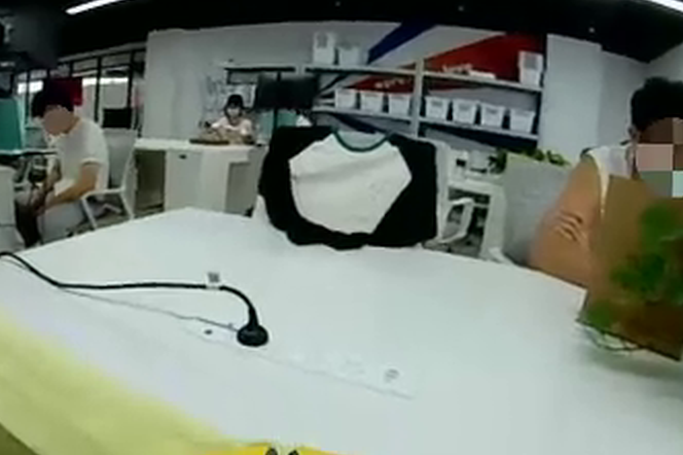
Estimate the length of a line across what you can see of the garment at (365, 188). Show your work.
Actual size ≈ 45.6 cm
Endpoints: (260, 188), (437, 188)
Apparent size = 437 - 260 = 177 px
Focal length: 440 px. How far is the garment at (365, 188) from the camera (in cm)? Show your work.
Distance from the camera = focal length · actual size / apparent size = 440 · 45.6 / 177 = 113.4 cm
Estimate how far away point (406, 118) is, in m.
4.731
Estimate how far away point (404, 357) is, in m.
0.492
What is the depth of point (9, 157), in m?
1.653
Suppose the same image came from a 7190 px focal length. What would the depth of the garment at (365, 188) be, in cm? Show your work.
Distance from the camera = focal length · actual size / apparent size = 7190 · 45.6 / 177 = 1852.3 cm
